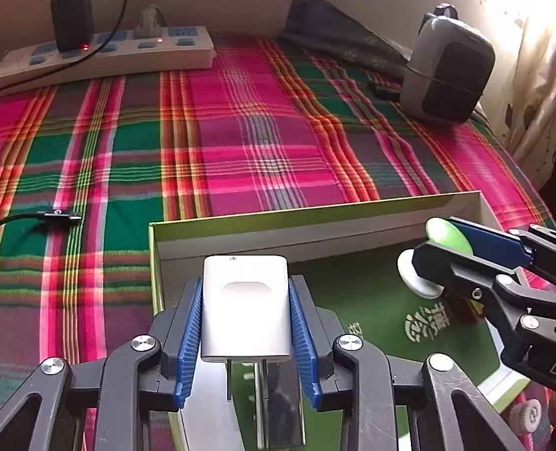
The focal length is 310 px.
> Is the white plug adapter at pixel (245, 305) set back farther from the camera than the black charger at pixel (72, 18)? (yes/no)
No
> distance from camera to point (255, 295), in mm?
109
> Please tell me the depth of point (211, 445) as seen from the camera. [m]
0.113
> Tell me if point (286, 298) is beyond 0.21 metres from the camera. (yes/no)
No
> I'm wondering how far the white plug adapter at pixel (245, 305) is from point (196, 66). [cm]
27.5
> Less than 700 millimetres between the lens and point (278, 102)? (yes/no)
Yes
